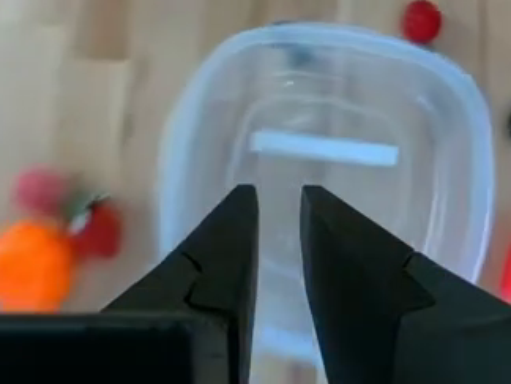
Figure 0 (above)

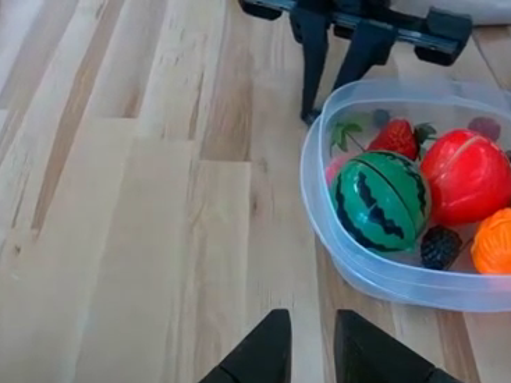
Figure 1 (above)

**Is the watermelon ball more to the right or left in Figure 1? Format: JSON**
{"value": "right"}

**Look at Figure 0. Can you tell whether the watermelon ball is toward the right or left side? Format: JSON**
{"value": "left"}

